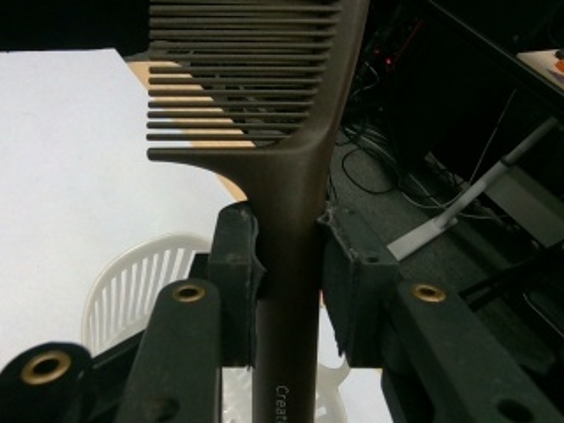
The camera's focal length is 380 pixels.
Which object, the spot at (210, 184) or the spot at (282, 192), has more distance to the camera? Answer: the spot at (210, 184)
Which object, the spot at (429, 133) or the dark brown plastic wide-tooth comb at pixel (282, 166), has more distance to the camera? Answer: the spot at (429, 133)
Which object, the spot at (138, 311) or the spot at (455, 20), has more distance to the camera? Answer: the spot at (455, 20)
Which object, the spot at (30, 148) or the spot at (168, 36), has more distance to the camera? Answer: the spot at (30, 148)
How far does the spot at (138, 311) sit from the dark brown plastic wide-tooth comb at pixel (282, 166) (centimeters)? Answer: 20.0 centimetres
How far is the spot at (429, 133) away from the spot at (455, 20) (centimeters)? Answer: 63.6 centimetres
